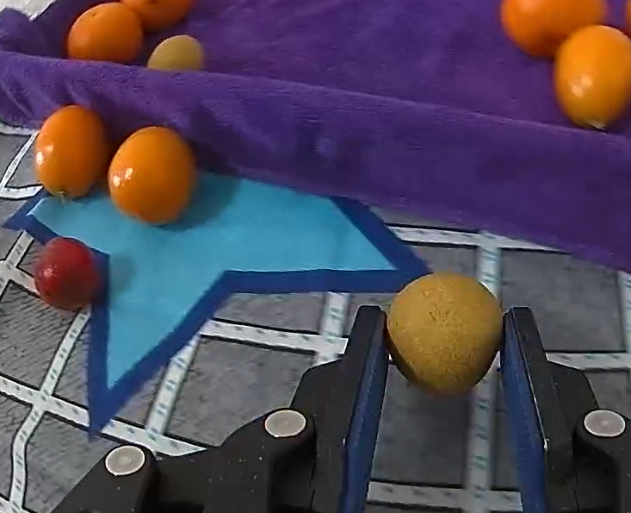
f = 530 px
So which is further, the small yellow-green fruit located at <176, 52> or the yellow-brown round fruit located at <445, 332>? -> That would be the small yellow-green fruit.
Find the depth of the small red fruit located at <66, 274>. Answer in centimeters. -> Depth: 16.0 cm.
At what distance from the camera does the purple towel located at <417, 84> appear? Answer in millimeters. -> The purple towel located at <417, 84> sits about 197 mm away.
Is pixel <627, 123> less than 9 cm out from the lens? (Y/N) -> N
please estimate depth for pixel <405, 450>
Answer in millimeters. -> Roughly 125 mm.
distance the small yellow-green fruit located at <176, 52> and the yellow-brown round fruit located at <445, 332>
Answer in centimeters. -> I get 16.8 cm.
